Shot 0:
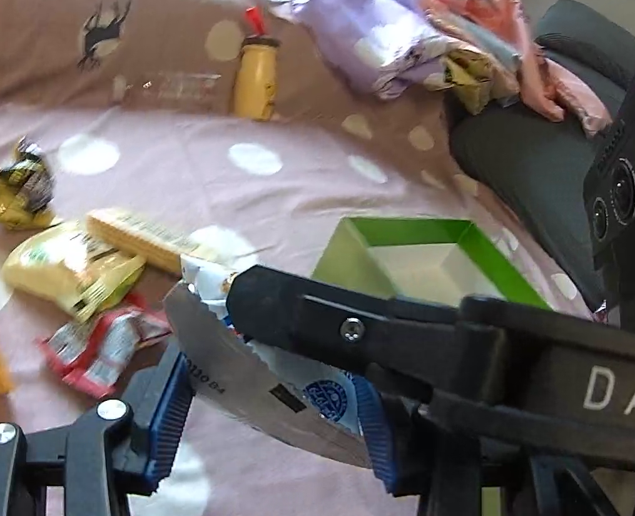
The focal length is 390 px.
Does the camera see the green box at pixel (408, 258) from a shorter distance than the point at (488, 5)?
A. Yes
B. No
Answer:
A
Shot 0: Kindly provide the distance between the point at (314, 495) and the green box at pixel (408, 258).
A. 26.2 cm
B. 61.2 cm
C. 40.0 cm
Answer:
A
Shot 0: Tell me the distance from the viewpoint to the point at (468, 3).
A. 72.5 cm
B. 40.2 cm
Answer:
A
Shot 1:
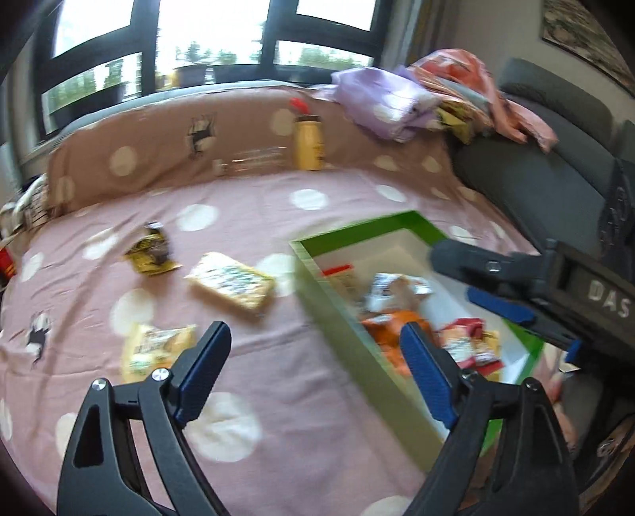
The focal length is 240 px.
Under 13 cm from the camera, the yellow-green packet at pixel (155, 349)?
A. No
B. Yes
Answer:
A
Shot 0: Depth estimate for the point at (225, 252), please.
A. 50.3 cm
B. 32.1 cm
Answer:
B
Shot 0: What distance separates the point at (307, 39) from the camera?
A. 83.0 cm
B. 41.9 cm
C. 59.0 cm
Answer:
C
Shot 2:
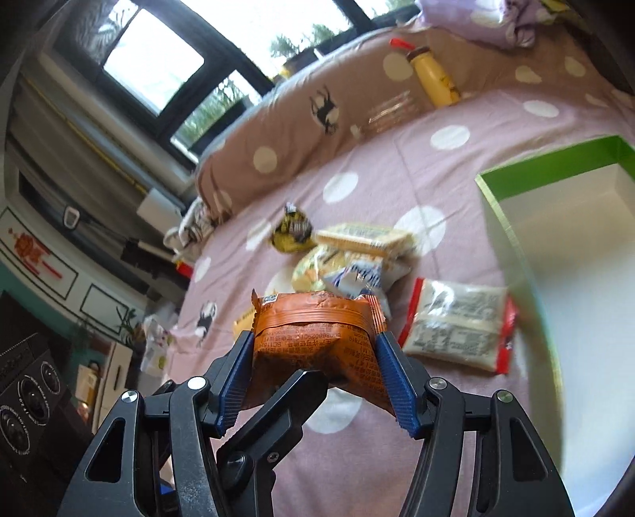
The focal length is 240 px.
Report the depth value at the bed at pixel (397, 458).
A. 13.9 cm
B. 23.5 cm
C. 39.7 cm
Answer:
A
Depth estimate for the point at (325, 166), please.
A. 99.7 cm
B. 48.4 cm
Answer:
B
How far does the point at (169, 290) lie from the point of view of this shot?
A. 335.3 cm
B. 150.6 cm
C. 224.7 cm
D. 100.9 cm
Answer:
B
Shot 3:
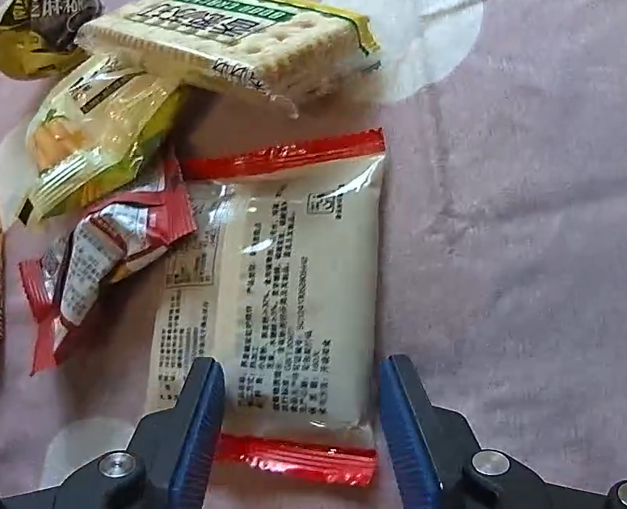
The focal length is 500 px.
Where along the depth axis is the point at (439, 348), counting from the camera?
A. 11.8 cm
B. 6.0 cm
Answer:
A
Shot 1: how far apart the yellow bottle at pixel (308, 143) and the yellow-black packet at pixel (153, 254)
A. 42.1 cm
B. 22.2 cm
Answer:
A
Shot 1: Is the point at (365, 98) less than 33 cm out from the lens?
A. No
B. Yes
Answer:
A
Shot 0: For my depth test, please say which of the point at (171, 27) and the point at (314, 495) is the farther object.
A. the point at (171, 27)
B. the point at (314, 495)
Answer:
A
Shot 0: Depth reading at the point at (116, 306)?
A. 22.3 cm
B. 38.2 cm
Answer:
A
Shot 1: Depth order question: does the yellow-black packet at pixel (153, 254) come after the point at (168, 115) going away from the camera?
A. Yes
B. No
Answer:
B
